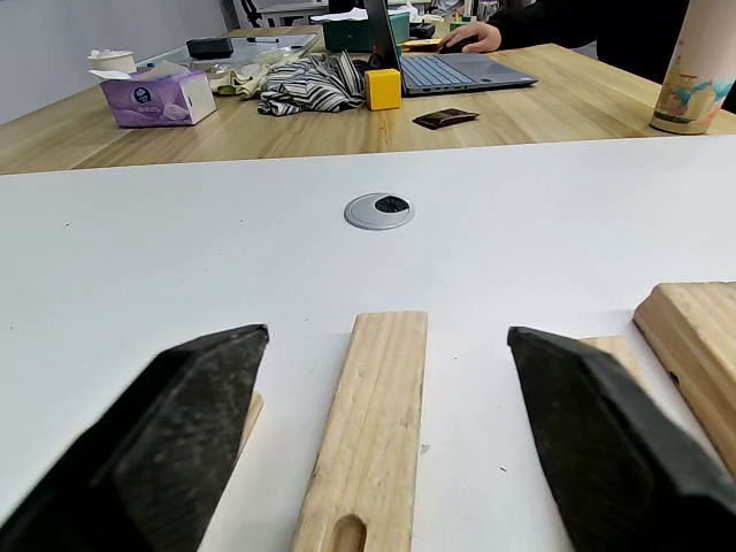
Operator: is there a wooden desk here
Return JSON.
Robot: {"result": true}
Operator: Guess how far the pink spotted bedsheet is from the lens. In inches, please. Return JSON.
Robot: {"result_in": null}
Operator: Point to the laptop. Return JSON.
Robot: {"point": [444, 62]}
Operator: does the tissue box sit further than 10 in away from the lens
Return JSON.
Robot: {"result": true}
